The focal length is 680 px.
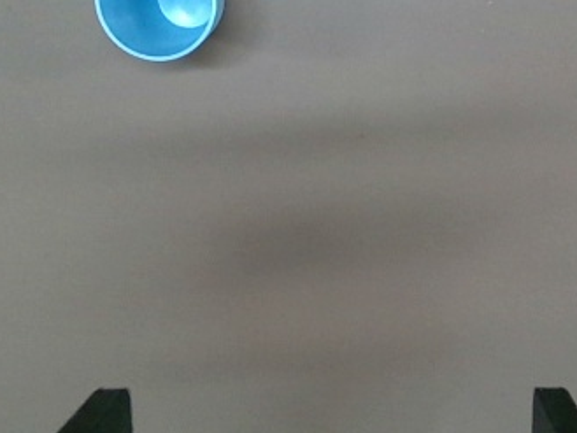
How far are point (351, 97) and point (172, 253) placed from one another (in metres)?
0.212

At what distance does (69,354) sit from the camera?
0.673 metres

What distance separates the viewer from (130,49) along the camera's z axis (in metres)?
0.472

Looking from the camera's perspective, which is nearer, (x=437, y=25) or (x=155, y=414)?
(x=437, y=25)

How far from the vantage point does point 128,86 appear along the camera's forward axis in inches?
22.71

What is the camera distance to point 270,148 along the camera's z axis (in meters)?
0.589

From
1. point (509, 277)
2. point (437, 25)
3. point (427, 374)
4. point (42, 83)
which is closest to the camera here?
point (437, 25)

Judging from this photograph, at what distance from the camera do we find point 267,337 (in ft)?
2.152

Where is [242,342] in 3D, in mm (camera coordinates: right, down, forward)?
(-40, 116, 659)

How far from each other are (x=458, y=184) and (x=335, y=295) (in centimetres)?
15.2

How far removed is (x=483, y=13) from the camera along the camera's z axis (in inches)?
21.06

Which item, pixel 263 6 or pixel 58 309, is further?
pixel 58 309

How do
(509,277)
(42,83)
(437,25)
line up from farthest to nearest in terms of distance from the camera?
(509,277) → (42,83) → (437,25)

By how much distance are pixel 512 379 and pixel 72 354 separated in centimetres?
41.7

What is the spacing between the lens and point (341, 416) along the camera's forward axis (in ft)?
2.241

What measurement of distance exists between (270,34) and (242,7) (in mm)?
31

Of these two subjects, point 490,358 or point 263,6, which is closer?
point 263,6

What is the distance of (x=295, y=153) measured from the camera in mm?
589

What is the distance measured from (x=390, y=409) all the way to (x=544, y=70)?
35.6 centimetres

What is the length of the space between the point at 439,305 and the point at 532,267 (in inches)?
3.68

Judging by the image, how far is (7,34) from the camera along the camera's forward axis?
0.566 metres

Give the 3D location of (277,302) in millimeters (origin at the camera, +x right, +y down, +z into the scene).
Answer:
(-8, 78, 642)

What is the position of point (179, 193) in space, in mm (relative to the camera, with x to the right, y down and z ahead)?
(-93, -21, 609)
